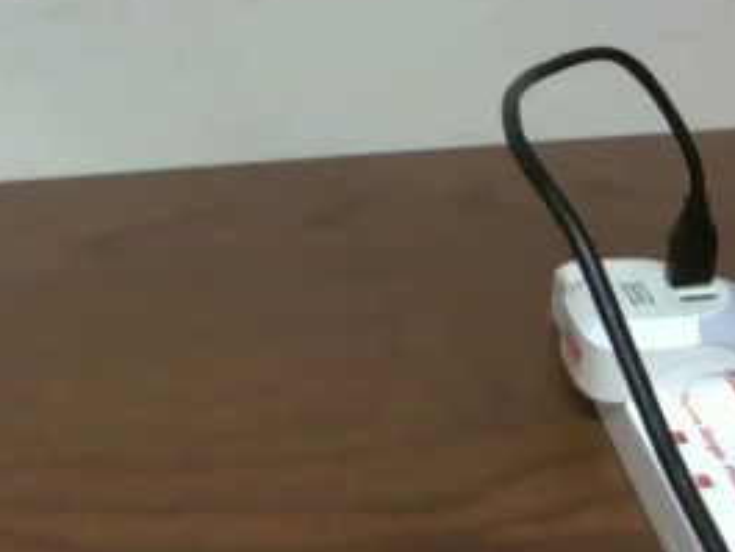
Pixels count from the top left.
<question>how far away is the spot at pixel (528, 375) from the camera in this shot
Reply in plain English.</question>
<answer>The spot at pixel (528, 375) is at a depth of 396 mm.</answer>
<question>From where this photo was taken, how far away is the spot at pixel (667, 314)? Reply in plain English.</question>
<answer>Along the camera's viewing axis, the spot at pixel (667, 314) is 335 mm out.</answer>
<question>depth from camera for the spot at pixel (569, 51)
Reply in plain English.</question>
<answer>From the lens, the spot at pixel (569, 51) is about 610 mm away.</answer>
